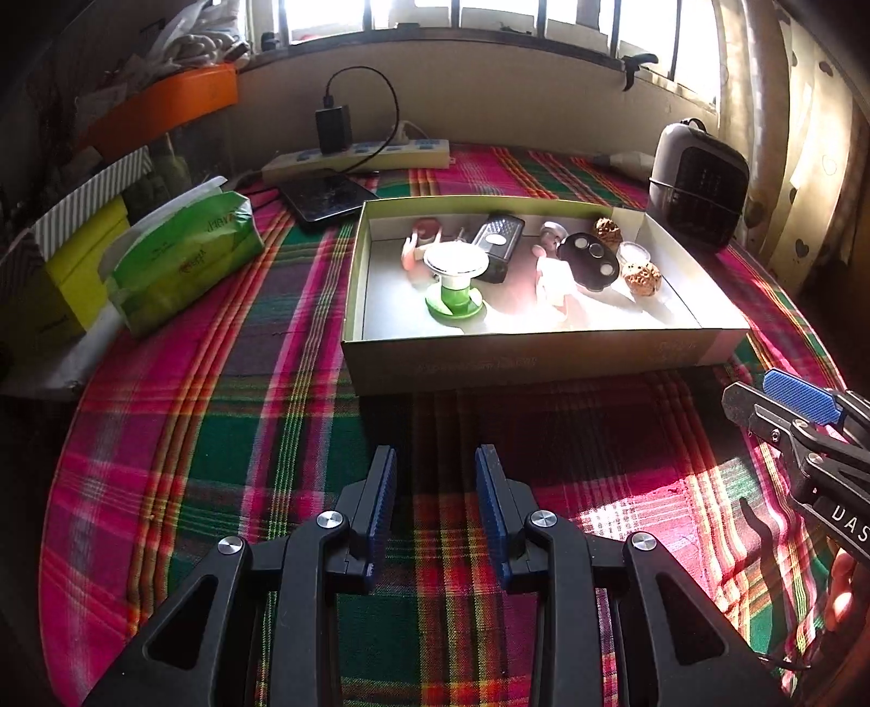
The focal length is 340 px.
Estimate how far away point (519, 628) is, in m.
0.092
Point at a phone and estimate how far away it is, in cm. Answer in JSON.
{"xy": [321, 197], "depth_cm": 29.2}
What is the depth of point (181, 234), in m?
0.191
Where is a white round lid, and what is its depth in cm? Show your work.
Position in the image: (451, 259)
Endpoints: (423, 257), (488, 260)
Apparent size = sqrt((488 - 423)^2 + (260 - 257)^2) = 65 px
Real size ≈ 3.4 cm
Distance from the camera = focal length * real size / apparent size = 340 * 3.4 / 65 = 17.8 cm
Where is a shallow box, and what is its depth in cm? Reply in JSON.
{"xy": [397, 347], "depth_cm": 12.9}
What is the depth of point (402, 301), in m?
0.196
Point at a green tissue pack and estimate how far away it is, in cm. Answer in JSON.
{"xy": [212, 236], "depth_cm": 19.9}
